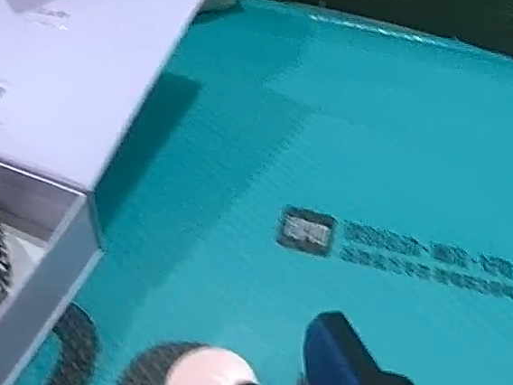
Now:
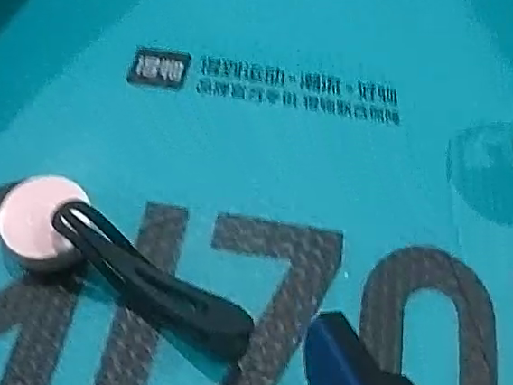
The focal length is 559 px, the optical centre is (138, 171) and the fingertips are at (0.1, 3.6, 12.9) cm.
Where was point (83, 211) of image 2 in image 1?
out of view
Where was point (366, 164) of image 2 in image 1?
[485, 338]
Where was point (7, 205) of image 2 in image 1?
[174, 373]
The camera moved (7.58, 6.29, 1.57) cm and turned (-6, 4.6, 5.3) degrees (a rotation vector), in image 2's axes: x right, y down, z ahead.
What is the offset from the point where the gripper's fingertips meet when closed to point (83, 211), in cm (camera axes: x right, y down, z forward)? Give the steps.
In image 1: out of view, so can't triangulate
Estimated depth ≈ 27.3 cm
Right of the camera = (x − centre x) × depth ÷ focal length = (83 − 138) × 27.3 ÷ 559 = -2.7 cm
Down from the camera = (y − centre y) × depth ÷ focal length = (211 − 171) × 27.3 ÷ 559 = 2.0 cm
Offset = (right, down, depth) − fingertips = (-2.7, 2.0, 27.3) − (0.1, 3.6, 12.9) = (-2.8, -1.6, 14.4) cm
Between the fingers? no
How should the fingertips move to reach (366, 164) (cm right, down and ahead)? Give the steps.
In image 1: (485, 338)
Lens distortion: too large to triangulate
Estimated depth ≈ 32.0 cm
Right of the camera ≈ 13.8 cm
Down from the camera ≈ -0.5 cm
Offset = (right, down, depth) − fingertips = (13.8, -0.5, 32.0) − (0.1, 3.6, 12.9) = (13.7, -4.1, 19.1) cm
Between the fingers? no
